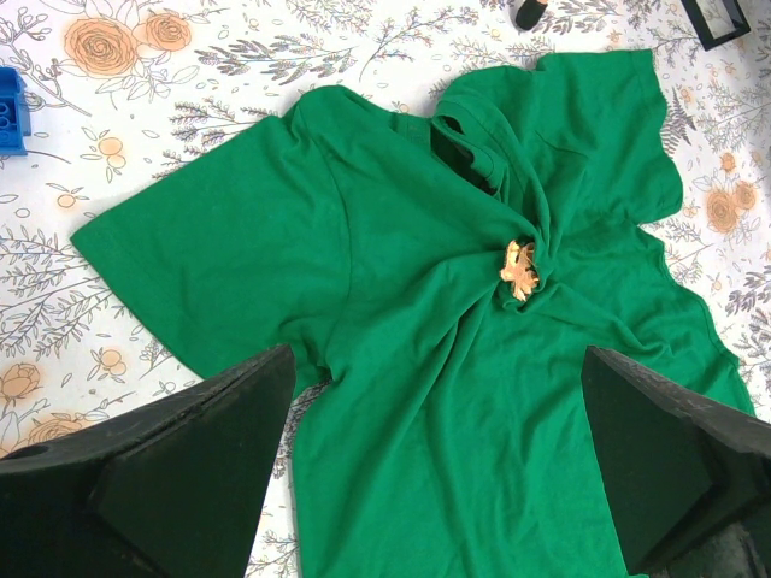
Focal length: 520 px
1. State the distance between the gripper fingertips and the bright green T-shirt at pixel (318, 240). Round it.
0.23 meters
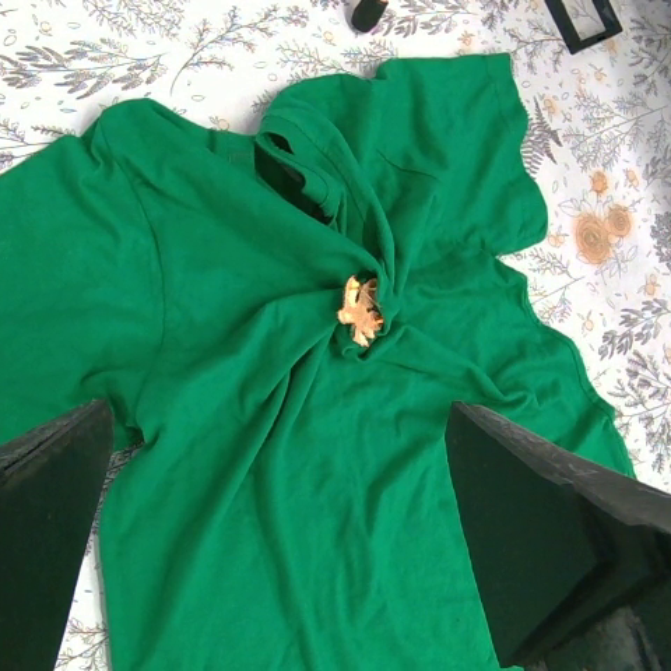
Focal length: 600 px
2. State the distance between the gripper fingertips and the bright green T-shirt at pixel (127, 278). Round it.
0.23 meters
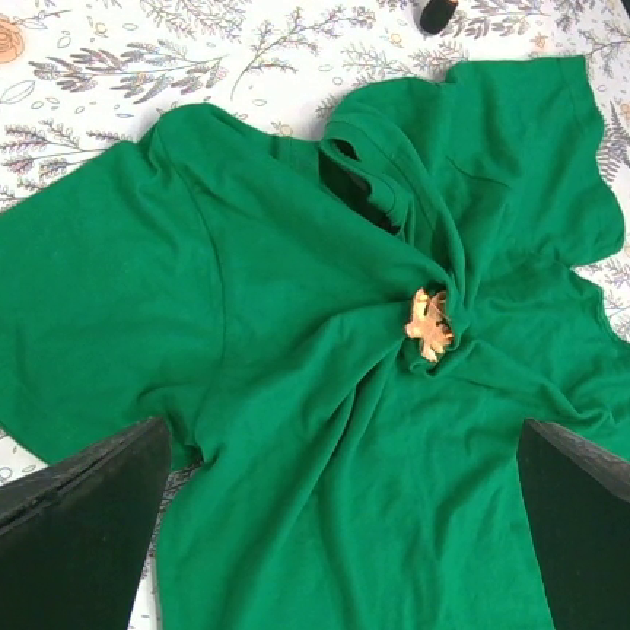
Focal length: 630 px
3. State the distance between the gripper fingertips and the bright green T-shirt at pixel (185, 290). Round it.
0.23 meters
